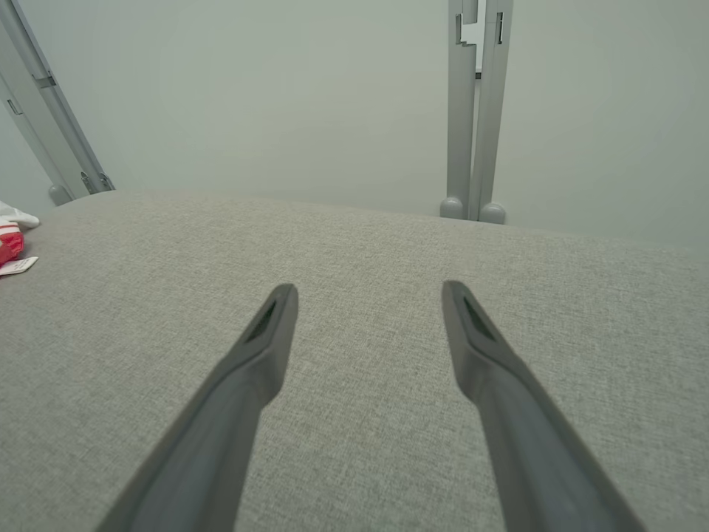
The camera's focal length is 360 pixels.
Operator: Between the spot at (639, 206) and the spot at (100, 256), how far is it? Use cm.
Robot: approx 65.5 centimeters
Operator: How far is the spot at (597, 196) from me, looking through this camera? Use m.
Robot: Roughly 0.514 meters from the viewpoint.
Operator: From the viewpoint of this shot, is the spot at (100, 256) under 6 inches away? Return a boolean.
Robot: false
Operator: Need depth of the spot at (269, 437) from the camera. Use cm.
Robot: About 16.8 centimeters from the camera.
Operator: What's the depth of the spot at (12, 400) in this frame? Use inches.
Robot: The spot at (12, 400) sits about 8.1 inches away.
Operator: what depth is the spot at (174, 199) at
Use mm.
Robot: Maybe 449 millimeters.
